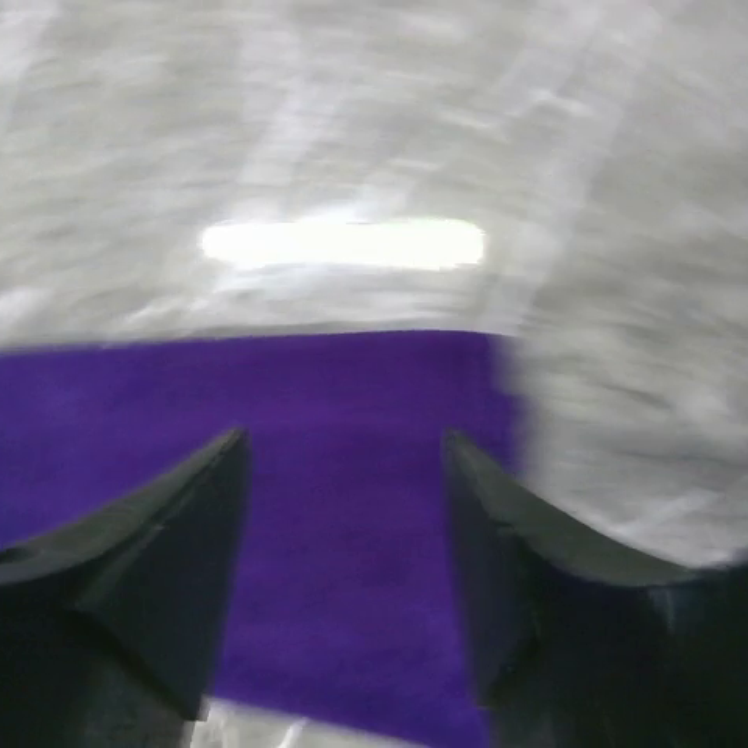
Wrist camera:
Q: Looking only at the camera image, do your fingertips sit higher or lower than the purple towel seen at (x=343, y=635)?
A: higher
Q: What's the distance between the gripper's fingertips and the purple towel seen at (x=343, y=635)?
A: 131mm
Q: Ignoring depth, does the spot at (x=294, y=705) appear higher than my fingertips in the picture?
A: no
